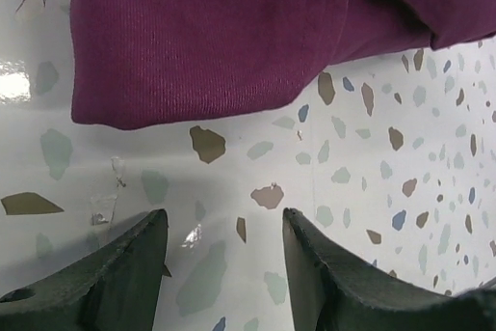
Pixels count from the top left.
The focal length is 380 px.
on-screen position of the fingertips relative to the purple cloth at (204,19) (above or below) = below
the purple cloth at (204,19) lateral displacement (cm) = left: 0.3
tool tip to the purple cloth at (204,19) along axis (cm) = 1.4
